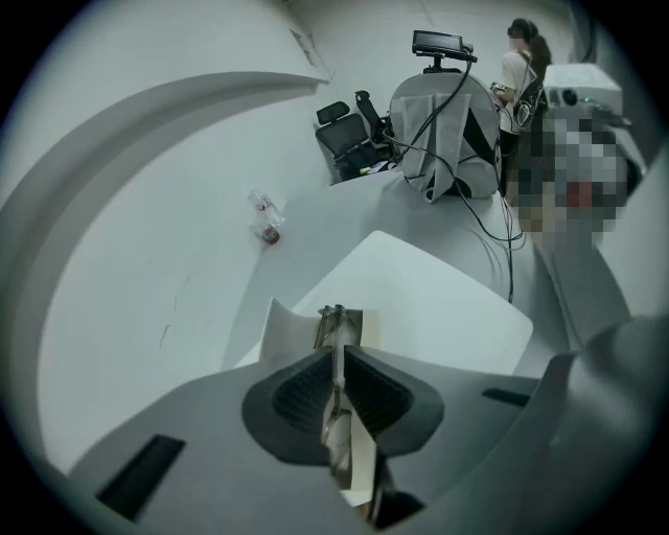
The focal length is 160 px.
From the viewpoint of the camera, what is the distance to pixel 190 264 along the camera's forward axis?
414 mm

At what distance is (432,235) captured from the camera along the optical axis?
39.0cm

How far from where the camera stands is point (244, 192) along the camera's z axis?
0.64m

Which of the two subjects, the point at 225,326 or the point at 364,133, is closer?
the point at 225,326

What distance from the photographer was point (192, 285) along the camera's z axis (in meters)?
0.41

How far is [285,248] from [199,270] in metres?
0.34

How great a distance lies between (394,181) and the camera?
0.60 metres

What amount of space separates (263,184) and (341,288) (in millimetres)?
824

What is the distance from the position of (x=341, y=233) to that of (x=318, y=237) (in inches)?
3.74

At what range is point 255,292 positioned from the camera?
22.13 inches

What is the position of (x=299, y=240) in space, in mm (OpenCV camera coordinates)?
(-151, -102, 627)

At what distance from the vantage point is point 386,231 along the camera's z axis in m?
0.47

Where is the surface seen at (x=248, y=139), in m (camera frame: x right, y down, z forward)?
(-0.463, -0.665, 0.631)

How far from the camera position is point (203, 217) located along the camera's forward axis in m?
0.46

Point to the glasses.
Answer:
(338, 322)

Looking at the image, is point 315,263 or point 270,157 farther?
point 270,157

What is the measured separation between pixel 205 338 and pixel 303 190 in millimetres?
1080

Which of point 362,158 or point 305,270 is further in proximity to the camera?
point 362,158
